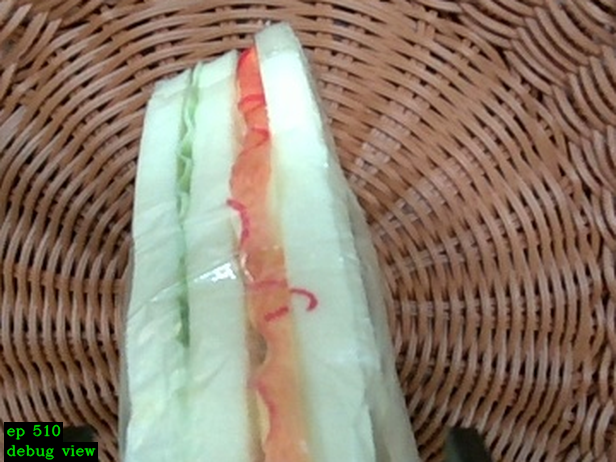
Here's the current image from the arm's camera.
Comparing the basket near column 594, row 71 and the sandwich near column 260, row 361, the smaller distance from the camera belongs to the sandwich.
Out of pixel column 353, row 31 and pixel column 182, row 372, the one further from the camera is pixel column 353, row 31.
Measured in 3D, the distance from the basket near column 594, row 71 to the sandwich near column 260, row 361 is 12.4 cm.
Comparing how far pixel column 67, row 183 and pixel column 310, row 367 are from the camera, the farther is pixel column 67, row 183.
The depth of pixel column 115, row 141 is 21.4 cm.
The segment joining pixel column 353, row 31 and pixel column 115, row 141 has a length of 8.3 cm.
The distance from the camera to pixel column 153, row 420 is 12.8 cm.
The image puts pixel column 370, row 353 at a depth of 13.2 cm.
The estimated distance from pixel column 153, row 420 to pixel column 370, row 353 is 4.4 cm.
